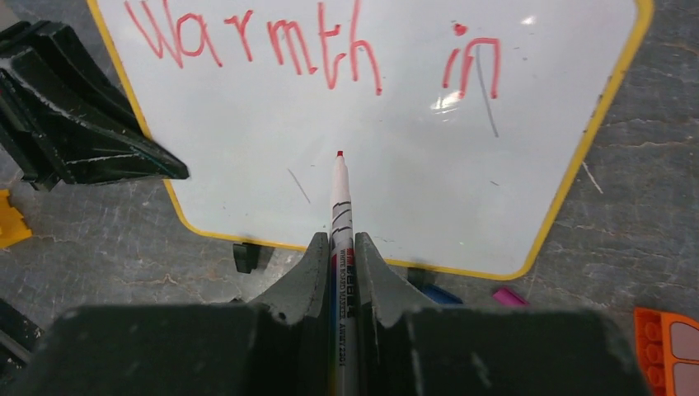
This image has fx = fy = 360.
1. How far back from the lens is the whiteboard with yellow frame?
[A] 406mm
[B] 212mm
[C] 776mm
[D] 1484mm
[B]
